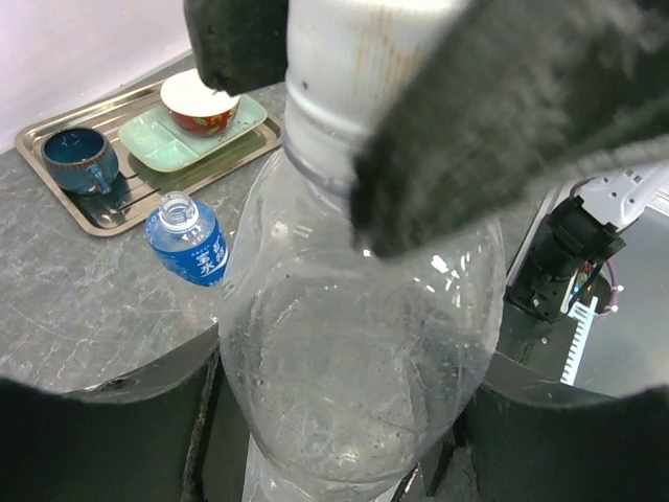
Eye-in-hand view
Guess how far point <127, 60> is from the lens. 72.2 cm.
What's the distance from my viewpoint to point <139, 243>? 54.5 cm.
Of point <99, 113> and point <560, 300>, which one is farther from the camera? Point <99, 113>.
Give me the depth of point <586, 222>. 50.0 cm.
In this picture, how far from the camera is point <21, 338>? 45.6 cm.
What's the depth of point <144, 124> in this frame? 63.6 cm.
